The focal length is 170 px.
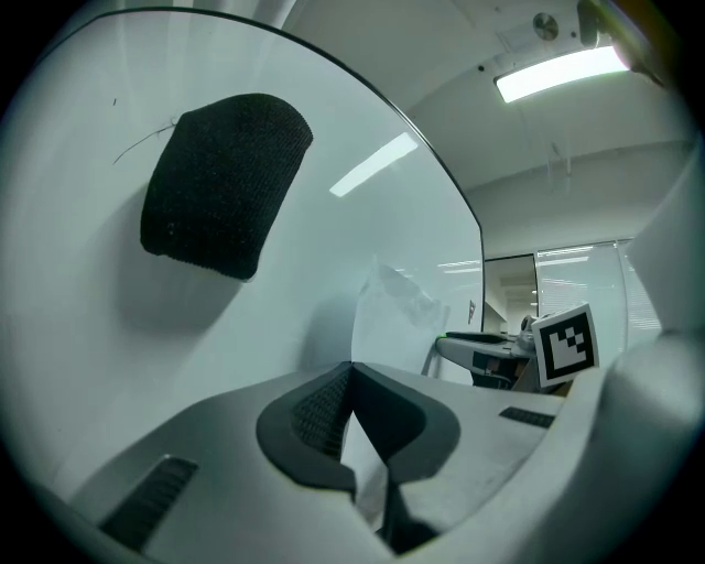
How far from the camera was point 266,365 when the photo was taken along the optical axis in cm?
9.3

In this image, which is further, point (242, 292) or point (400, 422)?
point (242, 292)

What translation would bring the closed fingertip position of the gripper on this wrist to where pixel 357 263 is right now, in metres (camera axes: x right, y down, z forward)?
(-0.004, -0.069, 0.033)

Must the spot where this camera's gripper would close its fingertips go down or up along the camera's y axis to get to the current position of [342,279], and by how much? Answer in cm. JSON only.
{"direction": "up", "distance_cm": 5.6}

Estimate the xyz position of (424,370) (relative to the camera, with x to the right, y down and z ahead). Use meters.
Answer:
(0.101, 0.124, 0.206)

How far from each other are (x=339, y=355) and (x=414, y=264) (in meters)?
0.139

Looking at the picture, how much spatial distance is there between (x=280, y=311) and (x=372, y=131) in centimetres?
23.9

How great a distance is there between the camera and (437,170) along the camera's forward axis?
29.5 cm

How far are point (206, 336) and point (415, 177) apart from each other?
0.999 feet

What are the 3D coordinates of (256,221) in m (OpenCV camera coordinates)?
(-0.043, -0.027, 0.066)

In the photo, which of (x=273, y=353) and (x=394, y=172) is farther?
(x=394, y=172)

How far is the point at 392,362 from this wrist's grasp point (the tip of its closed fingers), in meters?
0.067

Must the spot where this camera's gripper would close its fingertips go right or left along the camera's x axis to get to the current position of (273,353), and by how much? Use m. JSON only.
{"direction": "left", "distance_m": 0.059}

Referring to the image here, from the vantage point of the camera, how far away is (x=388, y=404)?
0.230ft

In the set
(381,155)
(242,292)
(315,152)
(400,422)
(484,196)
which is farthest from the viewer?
(484,196)

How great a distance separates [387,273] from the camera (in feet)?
0.527

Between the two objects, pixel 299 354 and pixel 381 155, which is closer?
pixel 299 354

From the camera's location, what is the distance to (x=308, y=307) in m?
0.114

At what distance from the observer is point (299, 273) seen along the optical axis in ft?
0.365

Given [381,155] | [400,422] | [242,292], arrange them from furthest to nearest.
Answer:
[381,155]
[242,292]
[400,422]

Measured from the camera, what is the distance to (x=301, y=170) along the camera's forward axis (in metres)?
0.114

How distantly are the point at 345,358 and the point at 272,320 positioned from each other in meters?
0.071

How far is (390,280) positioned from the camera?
16.2 cm

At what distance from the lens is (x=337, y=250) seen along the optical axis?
13.1cm

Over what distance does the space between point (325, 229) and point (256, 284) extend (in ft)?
0.214

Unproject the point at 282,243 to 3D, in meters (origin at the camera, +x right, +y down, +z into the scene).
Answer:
(-0.047, -0.025, 0.105)

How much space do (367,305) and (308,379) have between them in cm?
8.2
